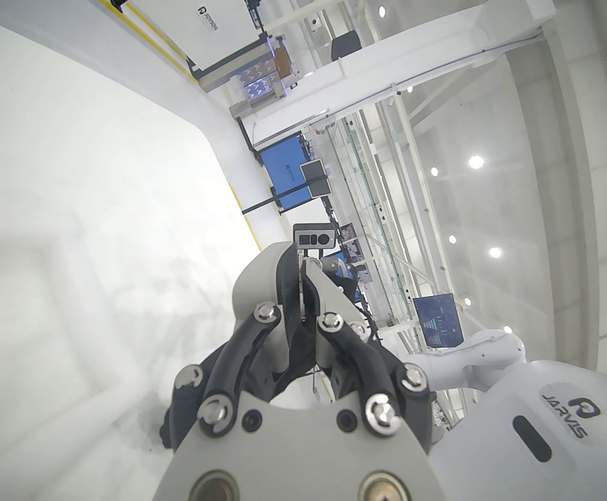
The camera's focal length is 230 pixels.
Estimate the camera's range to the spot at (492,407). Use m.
0.341 meters from the camera.
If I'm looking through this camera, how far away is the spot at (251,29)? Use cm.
Around 247.4 centimeters.
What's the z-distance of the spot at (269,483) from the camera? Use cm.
Maybe 4.6 centimeters.
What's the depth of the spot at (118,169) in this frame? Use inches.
I'd estimate 11.8 inches.
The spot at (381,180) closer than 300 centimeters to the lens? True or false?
false
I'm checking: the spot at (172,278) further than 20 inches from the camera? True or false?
false
